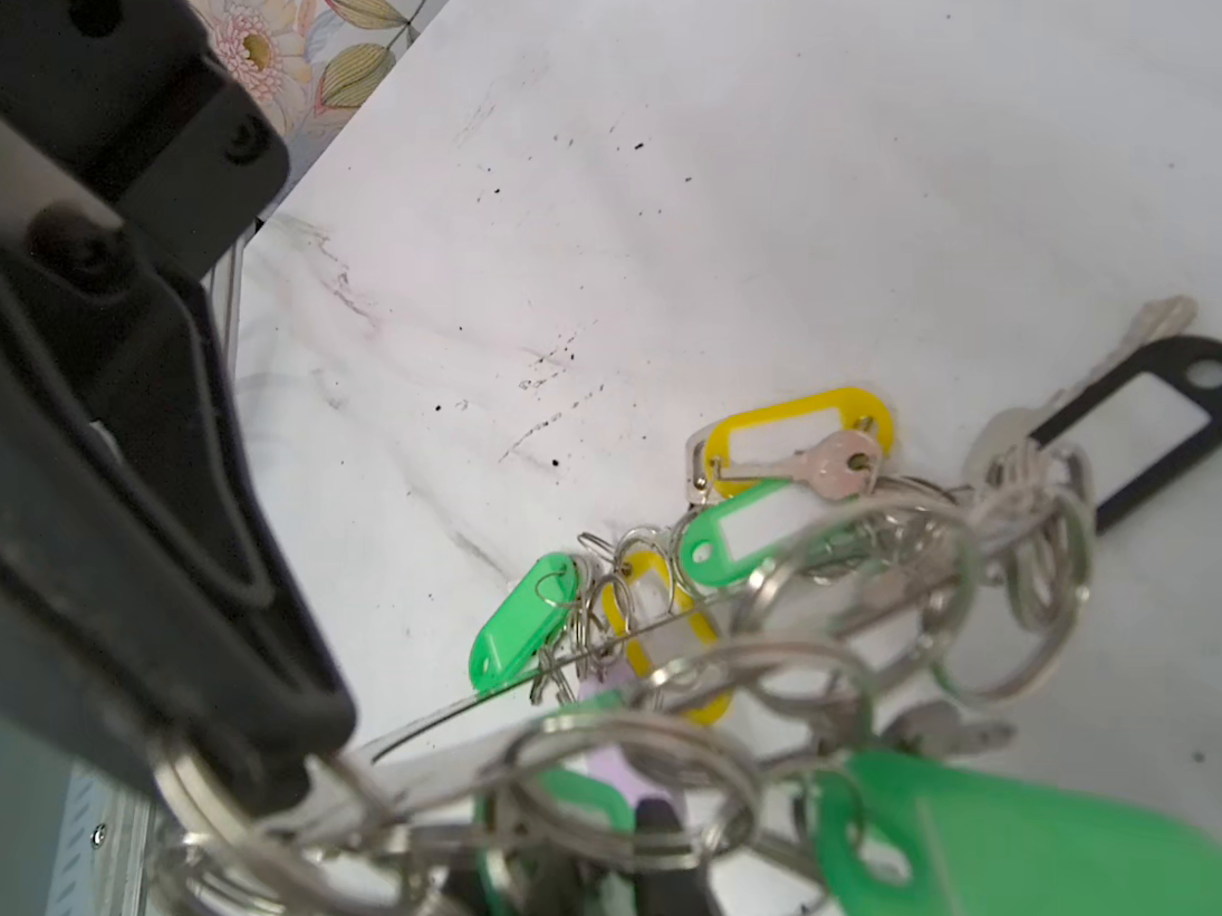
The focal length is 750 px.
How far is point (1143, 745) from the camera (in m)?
0.129
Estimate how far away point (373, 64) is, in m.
0.588
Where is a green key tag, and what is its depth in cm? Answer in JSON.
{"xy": [530, 617], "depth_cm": 22.2}
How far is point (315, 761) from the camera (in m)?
0.065
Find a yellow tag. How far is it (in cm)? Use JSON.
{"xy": [761, 436], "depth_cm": 20.4}
